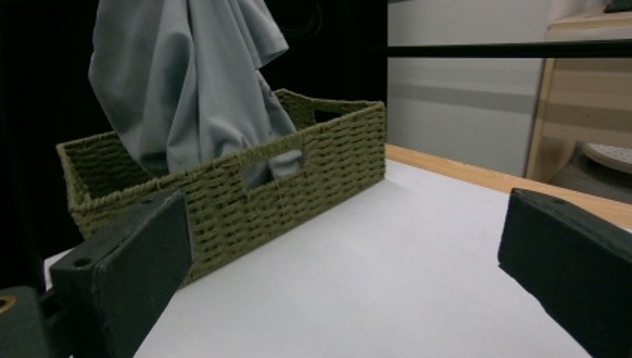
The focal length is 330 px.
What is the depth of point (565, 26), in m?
1.113
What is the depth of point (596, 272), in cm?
6.6
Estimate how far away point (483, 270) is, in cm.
30.8
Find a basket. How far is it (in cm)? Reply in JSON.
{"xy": [321, 166], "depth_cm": 41.2}
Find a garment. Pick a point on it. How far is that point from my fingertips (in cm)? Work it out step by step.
Where the fingertips would meet: at (341, 197), depth ≈ 11.2 cm
Garment: at (188, 82), depth ≈ 32.1 cm
Forward = object depth - fingertip depth = 32.1 - 11.2 = 20.9 cm
Right of the fingertips ≈ -13.5 cm
Down from the fingertips ≈ -10.2 cm
Distance = √(forward² + right² + down²) = √(20.9² + (-13.5)² + (-10.2)²) = 26.9 cm
